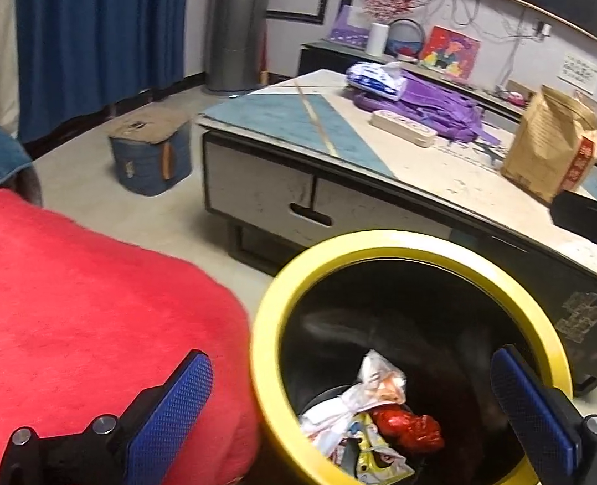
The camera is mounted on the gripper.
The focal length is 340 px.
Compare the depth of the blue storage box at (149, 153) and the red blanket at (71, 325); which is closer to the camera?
red blanket

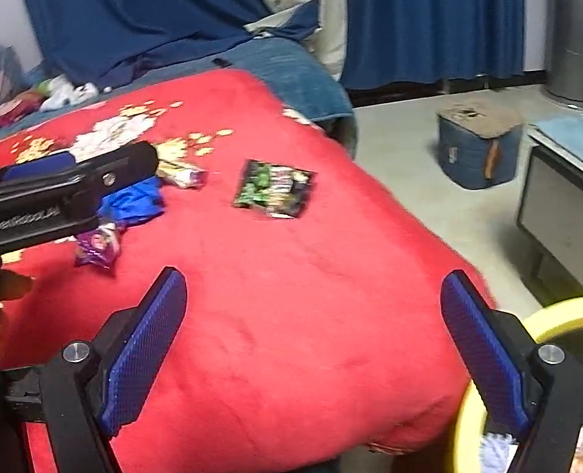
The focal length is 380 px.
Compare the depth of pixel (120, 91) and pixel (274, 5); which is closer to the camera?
pixel (120, 91)

